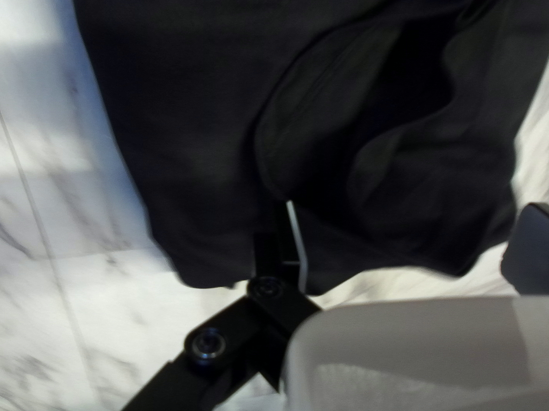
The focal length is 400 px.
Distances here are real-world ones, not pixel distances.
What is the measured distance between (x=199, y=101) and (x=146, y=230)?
14.7cm

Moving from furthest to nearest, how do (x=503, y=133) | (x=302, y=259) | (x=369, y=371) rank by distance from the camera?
(x=503, y=133), (x=302, y=259), (x=369, y=371)

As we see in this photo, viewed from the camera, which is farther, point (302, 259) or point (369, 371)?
point (302, 259)

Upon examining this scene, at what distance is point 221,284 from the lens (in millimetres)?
277

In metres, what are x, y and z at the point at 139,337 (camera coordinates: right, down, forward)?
(-0.129, 0.126, 0.371)

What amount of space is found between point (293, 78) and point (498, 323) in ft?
0.42

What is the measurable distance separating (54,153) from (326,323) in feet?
0.69

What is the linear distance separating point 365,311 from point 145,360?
381 millimetres

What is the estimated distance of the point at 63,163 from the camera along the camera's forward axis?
23.1 centimetres

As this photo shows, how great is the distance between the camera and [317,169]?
20.8cm

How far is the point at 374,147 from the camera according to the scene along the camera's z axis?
0.20 metres

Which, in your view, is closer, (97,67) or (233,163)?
(97,67)

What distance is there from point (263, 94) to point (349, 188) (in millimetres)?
63

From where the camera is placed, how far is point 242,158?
0.624ft

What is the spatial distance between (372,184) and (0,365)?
36.5cm

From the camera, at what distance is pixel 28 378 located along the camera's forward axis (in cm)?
36.9

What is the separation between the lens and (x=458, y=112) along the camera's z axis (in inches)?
8.11

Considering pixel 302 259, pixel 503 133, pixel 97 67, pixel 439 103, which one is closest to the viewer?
pixel 302 259

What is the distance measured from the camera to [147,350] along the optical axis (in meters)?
0.39

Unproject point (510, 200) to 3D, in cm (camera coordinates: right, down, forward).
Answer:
(13.8, -0.3, 25.3)

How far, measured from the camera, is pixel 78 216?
10.20 inches

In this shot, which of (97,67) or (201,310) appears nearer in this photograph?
(97,67)

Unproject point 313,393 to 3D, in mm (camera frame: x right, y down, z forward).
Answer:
(6, 31, 66)
